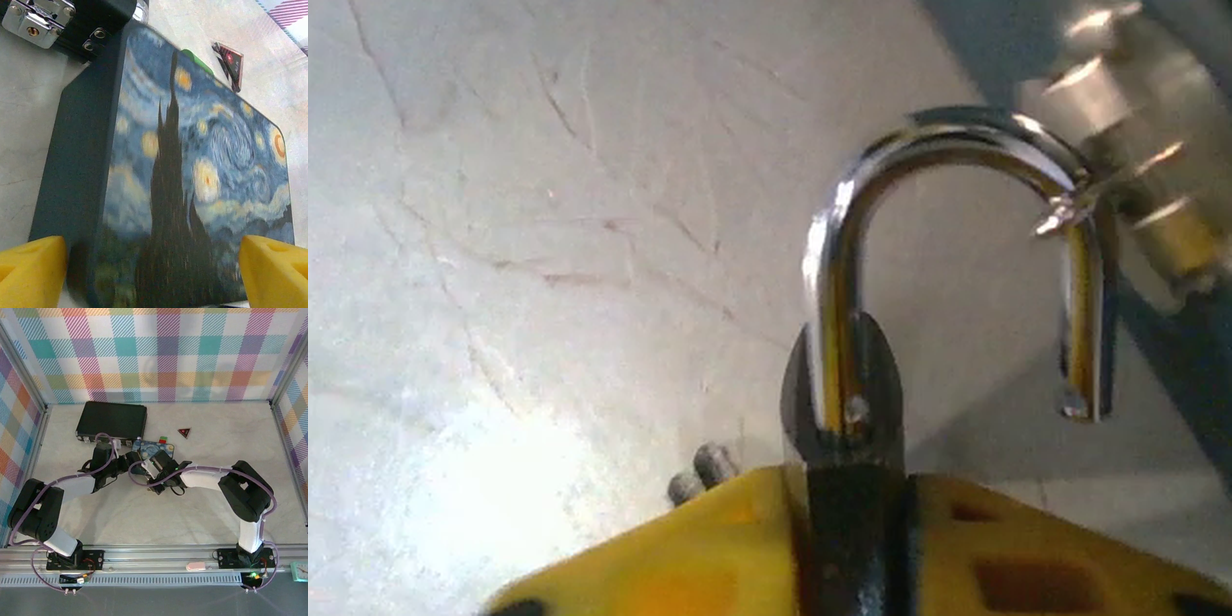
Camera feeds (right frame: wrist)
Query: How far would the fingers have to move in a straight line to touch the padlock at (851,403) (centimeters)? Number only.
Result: 2.1
